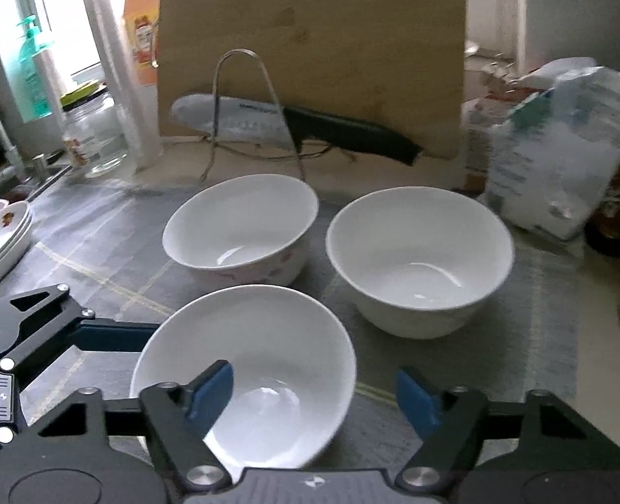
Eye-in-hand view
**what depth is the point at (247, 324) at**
200 millimeters from the camera.

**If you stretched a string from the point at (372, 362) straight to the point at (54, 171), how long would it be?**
Around 751 millimeters.

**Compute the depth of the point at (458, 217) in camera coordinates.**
The point at (458, 217) sits about 236 millimeters away.

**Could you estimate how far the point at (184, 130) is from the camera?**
415 millimeters, roughly.

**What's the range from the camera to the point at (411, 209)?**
251 millimeters, roughly.

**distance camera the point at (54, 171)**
Maybe 625 millimeters.

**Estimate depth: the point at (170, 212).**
I'd estimate 384 millimeters.

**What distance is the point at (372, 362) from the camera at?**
Close to 211 millimeters.

